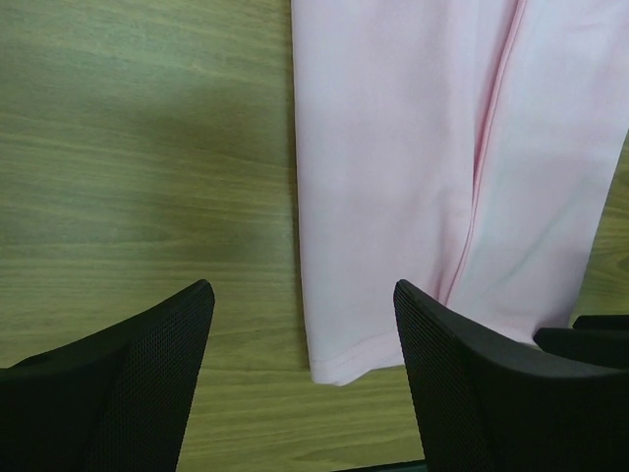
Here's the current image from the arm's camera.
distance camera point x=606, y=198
About 28.0 centimetres
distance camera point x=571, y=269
About 29.3 centimetres
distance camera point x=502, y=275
About 27.4 centimetres
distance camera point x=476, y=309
About 27.7 centimetres
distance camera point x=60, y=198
About 17.7 centimetres
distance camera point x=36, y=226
About 17.8 centimetres
